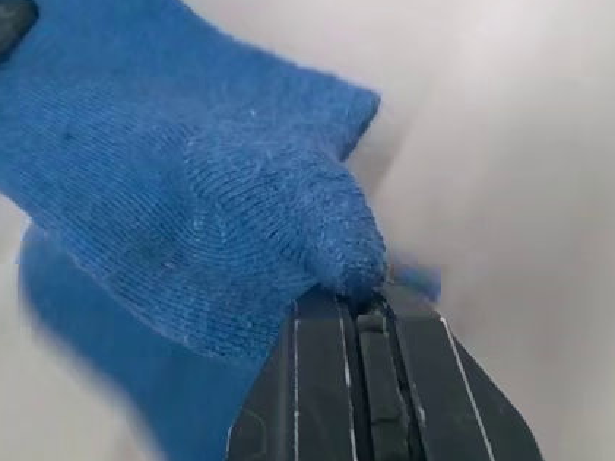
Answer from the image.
[request] Which is closer to the camera if you compare the point at <446, 260> and the spot at <170, 167>?
[reply] the spot at <170, 167>
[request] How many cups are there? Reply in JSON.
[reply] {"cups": 0}
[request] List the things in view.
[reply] Blue knit fabric, black gripper, pale surface, dark object at top-left corner
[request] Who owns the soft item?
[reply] Can't tell from the photo.
[request] Need depth of the point at <196, 137> from the camera.
[reply] 12.8 centimeters
[request] Which one is closer to the lens, the point at <348, 247> or the point at <89, 117>, in this image?
[reply] the point at <348, 247>
